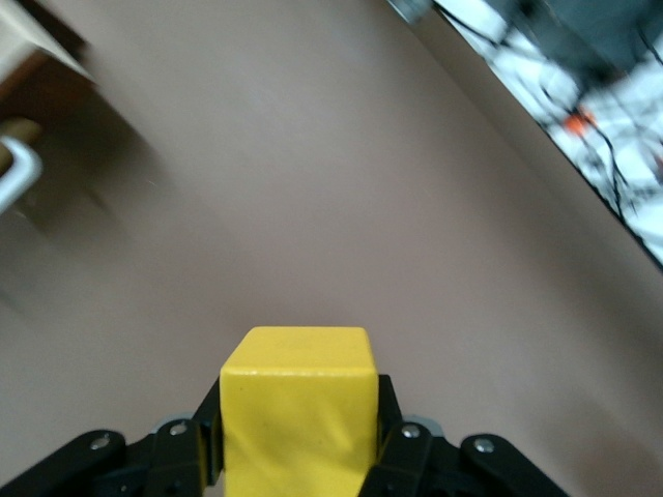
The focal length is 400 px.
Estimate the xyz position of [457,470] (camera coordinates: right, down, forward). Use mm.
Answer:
(32, 58, 105)

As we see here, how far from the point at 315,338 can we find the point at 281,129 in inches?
15.19

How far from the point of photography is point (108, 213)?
495mm

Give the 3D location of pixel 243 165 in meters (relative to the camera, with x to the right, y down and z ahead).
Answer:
(-0.112, -0.105, 0.497)

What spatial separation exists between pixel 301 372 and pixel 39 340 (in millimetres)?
524

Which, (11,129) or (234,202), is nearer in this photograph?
(11,129)

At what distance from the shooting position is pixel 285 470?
0.13 meters

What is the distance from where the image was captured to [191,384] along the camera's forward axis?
50.8 cm

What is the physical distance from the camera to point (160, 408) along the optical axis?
0.51m

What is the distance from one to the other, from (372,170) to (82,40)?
1.275 ft

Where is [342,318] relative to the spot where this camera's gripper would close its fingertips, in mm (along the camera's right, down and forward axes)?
(21, 27, 344)

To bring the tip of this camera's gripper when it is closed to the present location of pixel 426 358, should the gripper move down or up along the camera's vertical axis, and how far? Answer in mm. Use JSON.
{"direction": "down", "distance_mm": 79}

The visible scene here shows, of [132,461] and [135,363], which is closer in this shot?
[132,461]

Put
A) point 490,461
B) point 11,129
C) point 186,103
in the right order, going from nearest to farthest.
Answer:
point 490,461 < point 11,129 < point 186,103

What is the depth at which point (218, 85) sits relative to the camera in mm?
492

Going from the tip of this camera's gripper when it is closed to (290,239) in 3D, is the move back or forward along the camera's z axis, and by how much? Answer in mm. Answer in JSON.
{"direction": "forward", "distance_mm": 338}

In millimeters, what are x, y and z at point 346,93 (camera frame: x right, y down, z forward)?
(15, -194, 495)

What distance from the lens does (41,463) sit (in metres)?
0.10

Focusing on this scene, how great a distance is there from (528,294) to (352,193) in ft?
0.85

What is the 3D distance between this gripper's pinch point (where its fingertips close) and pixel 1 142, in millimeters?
353

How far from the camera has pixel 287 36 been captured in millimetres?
491

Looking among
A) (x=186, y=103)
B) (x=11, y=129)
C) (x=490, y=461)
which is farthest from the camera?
(x=186, y=103)

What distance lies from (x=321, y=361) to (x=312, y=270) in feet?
1.21

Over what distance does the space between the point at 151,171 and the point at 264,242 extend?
0.17 metres

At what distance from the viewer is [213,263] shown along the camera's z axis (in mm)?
501

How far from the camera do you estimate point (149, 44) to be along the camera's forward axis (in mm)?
487

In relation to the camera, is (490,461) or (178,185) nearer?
(490,461)
